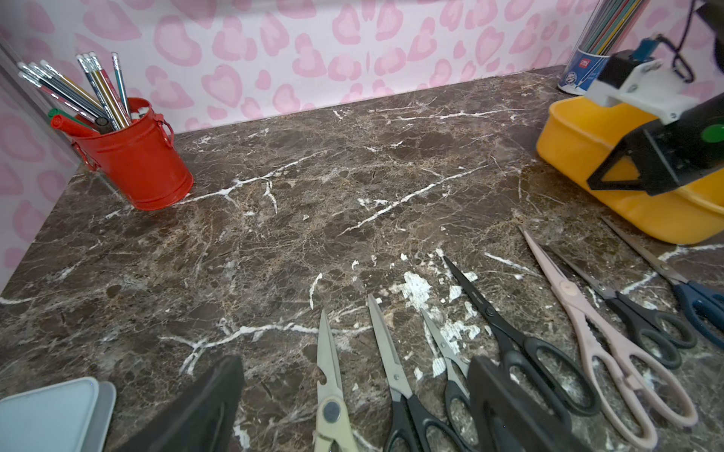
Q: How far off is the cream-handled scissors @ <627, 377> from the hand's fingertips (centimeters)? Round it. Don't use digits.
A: twenty-nine centimetres
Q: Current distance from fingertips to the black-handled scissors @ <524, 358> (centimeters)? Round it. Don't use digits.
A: twenty-two centimetres
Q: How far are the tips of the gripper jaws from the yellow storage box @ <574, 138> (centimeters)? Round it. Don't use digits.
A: forty-four centimetres
